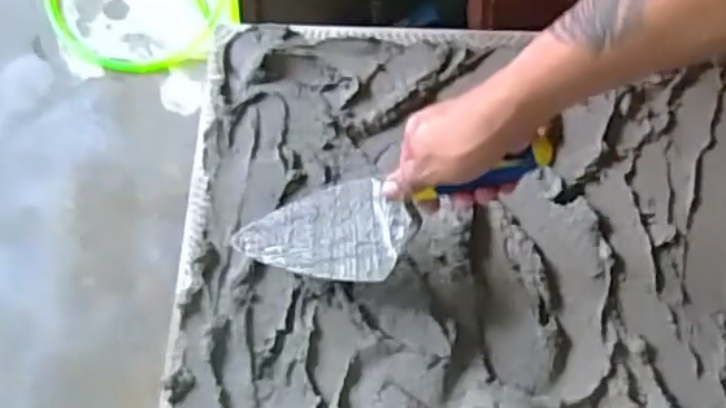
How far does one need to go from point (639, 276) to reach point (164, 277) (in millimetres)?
664

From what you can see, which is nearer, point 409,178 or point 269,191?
point 409,178

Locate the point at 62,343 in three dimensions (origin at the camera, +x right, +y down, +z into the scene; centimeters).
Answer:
(-41.7, 20.0, 108.0)

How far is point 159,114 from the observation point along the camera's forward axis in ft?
3.904

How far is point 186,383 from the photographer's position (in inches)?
28.20

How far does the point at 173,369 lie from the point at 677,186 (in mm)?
536

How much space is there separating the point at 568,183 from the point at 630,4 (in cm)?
34.3

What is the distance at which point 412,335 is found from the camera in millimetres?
693

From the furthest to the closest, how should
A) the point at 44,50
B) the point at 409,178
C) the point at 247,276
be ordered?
the point at 44,50, the point at 247,276, the point at 409,178

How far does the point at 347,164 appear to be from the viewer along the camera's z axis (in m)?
0.786

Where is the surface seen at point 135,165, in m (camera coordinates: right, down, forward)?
(-0.331, -0.051, 1.159)

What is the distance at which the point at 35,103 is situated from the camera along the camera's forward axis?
1.189m

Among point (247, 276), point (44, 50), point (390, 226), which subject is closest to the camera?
point (390, 226)

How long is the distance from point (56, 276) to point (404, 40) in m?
0.632

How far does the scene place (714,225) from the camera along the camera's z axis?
711 millimetres

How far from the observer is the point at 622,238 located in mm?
720

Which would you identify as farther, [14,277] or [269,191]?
[14,277]

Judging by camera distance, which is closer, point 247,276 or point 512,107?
point 512,107

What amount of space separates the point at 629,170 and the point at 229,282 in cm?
42.0

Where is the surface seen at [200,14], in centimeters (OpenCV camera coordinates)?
(-24.6, -28.9, 123.6)

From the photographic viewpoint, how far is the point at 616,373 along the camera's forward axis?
0.666 meters

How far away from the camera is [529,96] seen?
477mm

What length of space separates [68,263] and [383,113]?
1.920ft
